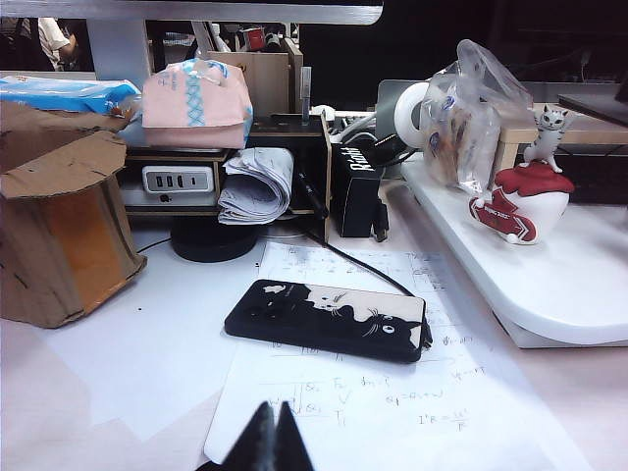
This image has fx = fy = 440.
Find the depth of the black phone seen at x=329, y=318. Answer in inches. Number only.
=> 15.2
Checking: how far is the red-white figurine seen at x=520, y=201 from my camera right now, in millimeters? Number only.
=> 386
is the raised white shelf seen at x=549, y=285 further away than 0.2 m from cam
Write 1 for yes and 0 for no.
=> 1
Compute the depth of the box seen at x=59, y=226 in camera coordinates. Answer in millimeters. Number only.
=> 360
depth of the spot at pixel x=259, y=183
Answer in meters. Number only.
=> 0.500
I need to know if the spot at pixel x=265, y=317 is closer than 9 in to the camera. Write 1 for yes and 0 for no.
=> 0
